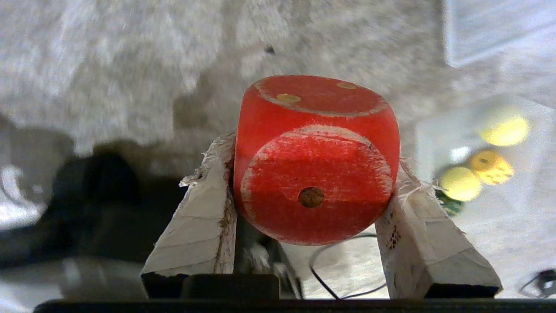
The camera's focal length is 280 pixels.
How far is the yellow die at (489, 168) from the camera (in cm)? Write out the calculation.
Physical span ≈ 5.3 cm
Endpoints: (480, 178), (501, 156)
Span in the image = √((501 - 480)² + (178 - 156)²) = 30 px
Distance = focal length × physical span / span in the image = 280 × 5.3 / 30 = 49.5 cm
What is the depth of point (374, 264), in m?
0.740
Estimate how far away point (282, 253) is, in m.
0.671
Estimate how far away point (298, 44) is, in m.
0.402
